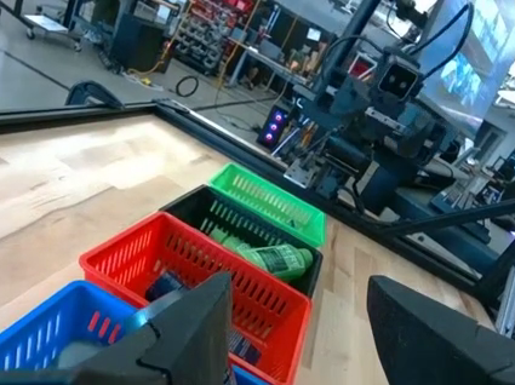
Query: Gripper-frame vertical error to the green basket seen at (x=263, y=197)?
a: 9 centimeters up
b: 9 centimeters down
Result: b
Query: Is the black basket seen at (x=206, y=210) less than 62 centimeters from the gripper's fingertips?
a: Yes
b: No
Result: a
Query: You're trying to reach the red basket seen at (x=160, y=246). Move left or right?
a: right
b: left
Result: b
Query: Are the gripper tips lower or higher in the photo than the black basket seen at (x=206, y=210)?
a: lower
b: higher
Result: a
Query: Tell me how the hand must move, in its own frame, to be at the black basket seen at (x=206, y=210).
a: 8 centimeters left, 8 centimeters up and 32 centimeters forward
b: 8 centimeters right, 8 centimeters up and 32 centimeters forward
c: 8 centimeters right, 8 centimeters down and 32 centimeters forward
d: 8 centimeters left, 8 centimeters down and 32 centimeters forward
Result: d
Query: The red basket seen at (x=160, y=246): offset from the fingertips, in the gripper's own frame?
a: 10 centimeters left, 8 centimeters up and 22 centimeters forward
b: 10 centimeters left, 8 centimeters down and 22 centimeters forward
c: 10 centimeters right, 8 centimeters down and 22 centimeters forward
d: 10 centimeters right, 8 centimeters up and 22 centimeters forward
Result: b
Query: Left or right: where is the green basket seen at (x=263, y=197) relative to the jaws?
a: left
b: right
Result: a
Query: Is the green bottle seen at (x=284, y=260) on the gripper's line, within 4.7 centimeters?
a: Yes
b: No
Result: b
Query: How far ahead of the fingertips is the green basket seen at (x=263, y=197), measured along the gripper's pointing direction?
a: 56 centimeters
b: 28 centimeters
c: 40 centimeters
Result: c
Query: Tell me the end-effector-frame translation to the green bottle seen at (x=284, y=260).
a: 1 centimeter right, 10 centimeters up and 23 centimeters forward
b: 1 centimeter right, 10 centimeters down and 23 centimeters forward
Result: b
